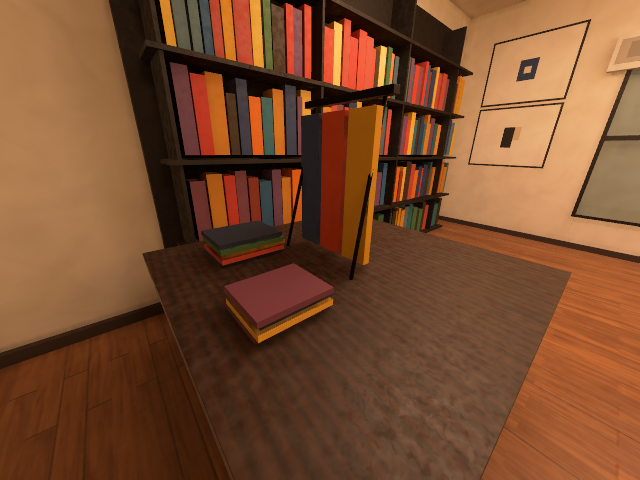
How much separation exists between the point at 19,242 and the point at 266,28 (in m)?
2.52

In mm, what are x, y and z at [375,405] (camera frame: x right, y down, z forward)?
(156, 465, 685)

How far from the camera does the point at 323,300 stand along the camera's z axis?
1.05 meters

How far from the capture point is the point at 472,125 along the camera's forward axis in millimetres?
5087

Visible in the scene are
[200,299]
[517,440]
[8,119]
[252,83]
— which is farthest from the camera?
[252,83]

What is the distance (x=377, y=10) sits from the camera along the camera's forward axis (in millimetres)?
3074

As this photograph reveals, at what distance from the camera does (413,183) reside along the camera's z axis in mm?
4270

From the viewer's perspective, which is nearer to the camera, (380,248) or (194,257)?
(194,257)

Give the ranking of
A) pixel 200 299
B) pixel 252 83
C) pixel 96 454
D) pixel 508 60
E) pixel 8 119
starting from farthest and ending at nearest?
pixel 508 60 > pixel 252 83 > pixel 8 119 > pixel 96 454 > pixel 200 299

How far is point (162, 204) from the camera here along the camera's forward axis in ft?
7.06

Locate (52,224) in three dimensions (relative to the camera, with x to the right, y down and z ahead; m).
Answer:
(-2.028, -0.118, 1.846)

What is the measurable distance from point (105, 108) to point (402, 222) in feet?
13.35

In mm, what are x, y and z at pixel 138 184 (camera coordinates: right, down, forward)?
(-1577, -482, 2115)

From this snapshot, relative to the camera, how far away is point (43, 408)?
5.107 feet

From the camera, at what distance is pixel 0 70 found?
59.68 inches

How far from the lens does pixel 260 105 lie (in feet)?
7.24

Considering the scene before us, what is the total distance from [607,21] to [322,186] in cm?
543.9

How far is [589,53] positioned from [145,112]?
19.986 feet

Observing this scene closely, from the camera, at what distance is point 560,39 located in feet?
12.86

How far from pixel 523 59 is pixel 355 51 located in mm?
3731

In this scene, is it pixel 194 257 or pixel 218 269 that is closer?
pixel 218 269

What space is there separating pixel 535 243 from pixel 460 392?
526.2 cm
